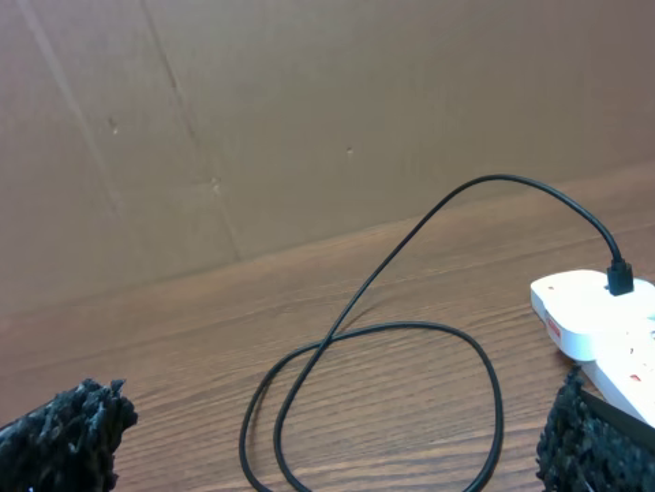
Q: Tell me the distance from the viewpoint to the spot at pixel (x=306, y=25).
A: approximately 21.0 inches
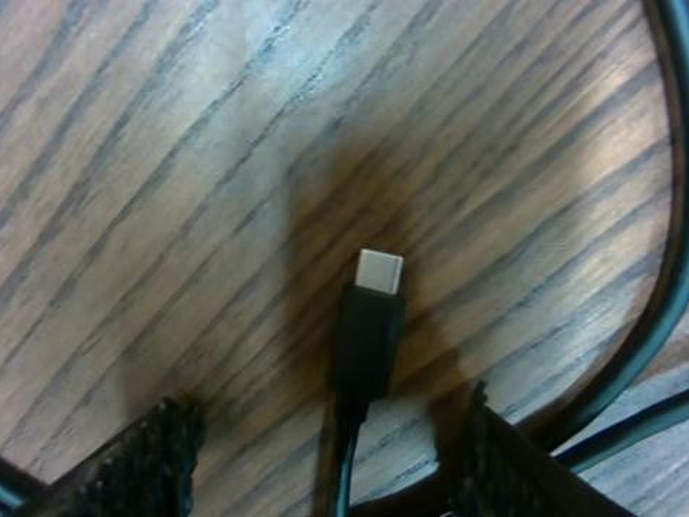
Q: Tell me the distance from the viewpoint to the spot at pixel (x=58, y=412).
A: approximately 4.0 inches
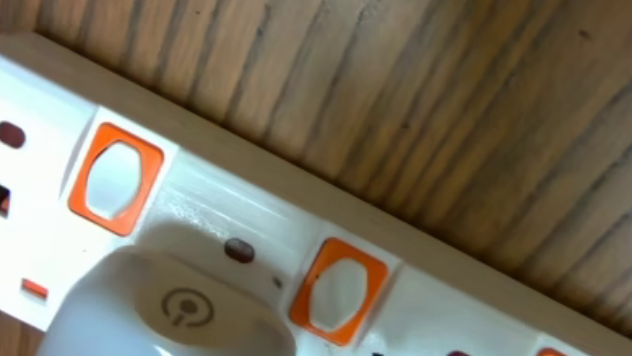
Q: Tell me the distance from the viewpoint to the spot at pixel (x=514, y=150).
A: approximately 4.6 inches
